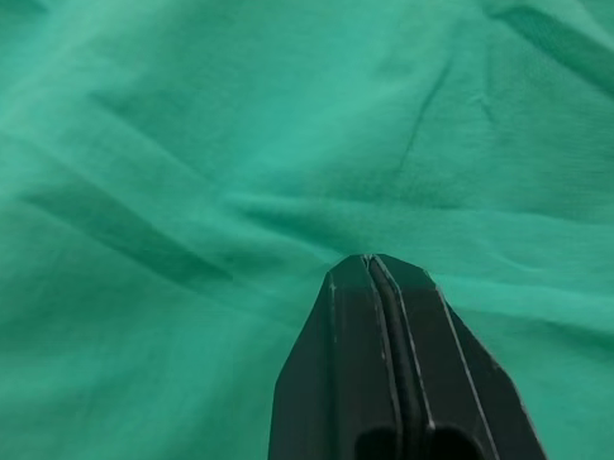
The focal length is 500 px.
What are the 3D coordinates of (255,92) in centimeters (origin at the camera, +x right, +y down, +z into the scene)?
(-1.1, -2.9, 10.5)

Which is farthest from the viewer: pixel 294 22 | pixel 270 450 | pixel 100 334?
pixel 294 22

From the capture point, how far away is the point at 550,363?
92 millimetres

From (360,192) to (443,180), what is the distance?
18mm

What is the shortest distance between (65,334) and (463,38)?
10.0cm

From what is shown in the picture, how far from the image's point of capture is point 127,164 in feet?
0.30

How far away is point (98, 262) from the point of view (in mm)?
85

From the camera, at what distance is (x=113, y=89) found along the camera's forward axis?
0.311 ft

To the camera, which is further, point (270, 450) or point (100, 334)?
point (100, 334)

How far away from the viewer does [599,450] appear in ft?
0.28

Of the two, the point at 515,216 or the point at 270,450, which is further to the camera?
the point at 515,216

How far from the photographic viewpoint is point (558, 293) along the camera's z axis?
0.316 feet

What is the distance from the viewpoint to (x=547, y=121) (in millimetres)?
107

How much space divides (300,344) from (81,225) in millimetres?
43

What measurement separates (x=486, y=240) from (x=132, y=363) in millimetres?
71

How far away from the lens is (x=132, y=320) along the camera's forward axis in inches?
3.38

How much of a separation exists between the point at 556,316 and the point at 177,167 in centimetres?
7.8

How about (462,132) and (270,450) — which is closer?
(270,450)

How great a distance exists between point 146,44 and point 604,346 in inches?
4.17

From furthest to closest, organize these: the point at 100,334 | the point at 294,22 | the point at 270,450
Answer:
the point at 294,22 → the point at 100,334 → the point at 270,450

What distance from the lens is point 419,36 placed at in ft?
0.36

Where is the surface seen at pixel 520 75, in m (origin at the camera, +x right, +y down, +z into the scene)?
(0.047, -0.034, 0.109)

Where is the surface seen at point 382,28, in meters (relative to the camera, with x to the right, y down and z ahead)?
(0.017, -0.046, 0.113)
